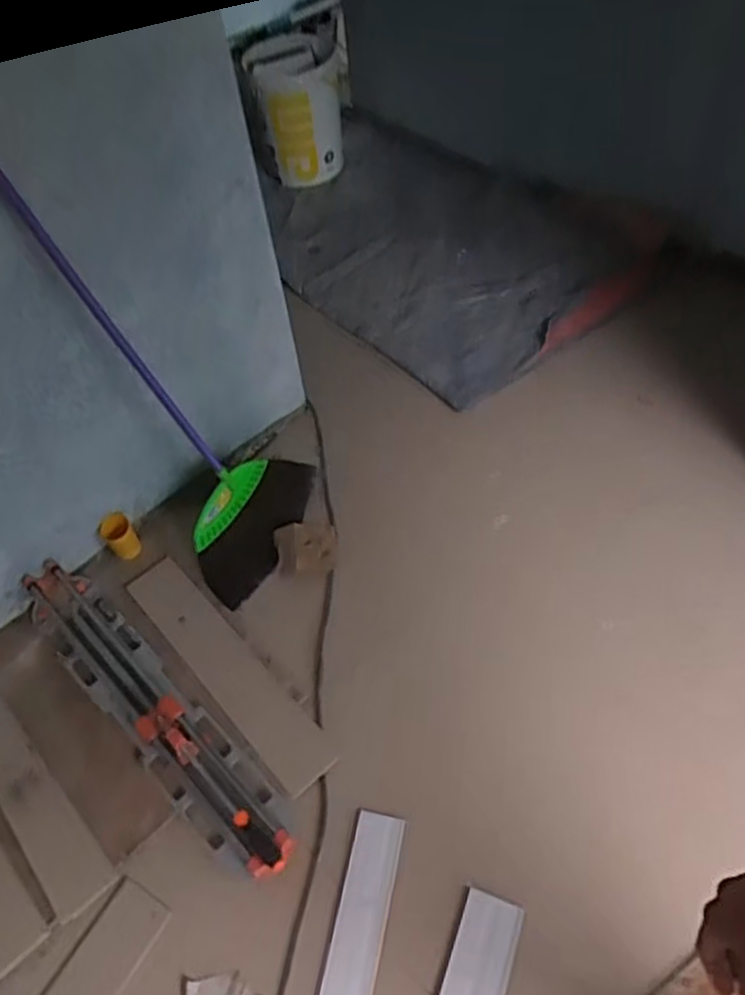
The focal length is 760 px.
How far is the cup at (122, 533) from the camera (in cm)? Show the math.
Edge pixels: (103, 518), (139, 555)
True span ≈ 11.0 cm
Span in pixels = sqrt((139 - 103)^2 + (555 - 518)^2) = 52 px
Depth = focal length * true span / span in pixels = 760 * 11.0 / 52 = 160.8 cm
